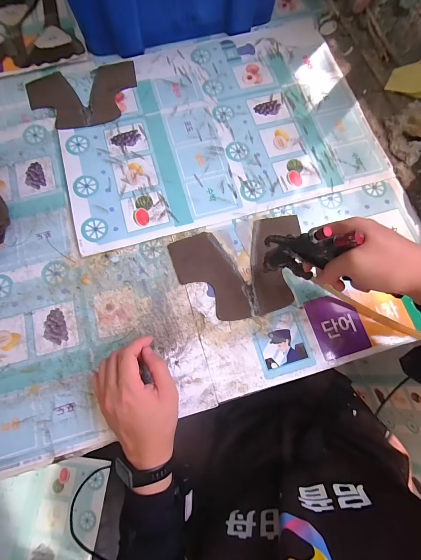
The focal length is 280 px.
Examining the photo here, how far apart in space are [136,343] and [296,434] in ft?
0.991

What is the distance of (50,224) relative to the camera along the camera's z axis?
1.451 feet

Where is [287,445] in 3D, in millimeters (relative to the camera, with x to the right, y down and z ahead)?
(118, 257, 431)

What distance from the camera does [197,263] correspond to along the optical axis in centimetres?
42.1

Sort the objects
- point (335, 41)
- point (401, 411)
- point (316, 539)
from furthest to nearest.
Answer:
point (401, 411)
point (335, 41)
point (316, 539)

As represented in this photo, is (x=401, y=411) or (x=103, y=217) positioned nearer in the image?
(x=103, y=217)

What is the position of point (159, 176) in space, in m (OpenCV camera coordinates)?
(-0.084, -0.171, 0.461)

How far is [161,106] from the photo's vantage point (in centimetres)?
50.4

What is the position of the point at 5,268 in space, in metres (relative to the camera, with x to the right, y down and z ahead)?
(-0.307, -0.017, 0.420)

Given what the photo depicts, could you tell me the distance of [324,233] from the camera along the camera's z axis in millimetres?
282

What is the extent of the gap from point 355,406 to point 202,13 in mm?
799

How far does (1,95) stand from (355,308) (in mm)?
725

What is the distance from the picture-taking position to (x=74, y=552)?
61.3 centimetres

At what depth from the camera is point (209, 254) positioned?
1.386 ft

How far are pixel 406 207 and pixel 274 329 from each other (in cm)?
29.7

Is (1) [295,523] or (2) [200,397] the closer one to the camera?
(1) [295,523]

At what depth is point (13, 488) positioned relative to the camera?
654 millimetres

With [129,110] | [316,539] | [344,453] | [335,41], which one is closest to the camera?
[316,539]

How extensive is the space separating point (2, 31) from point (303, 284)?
768 mm

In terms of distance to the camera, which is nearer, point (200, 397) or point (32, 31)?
point (200, 397)

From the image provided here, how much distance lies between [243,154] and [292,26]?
0.337m

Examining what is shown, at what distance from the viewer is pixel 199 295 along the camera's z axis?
1.336 ft

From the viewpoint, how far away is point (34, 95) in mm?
522
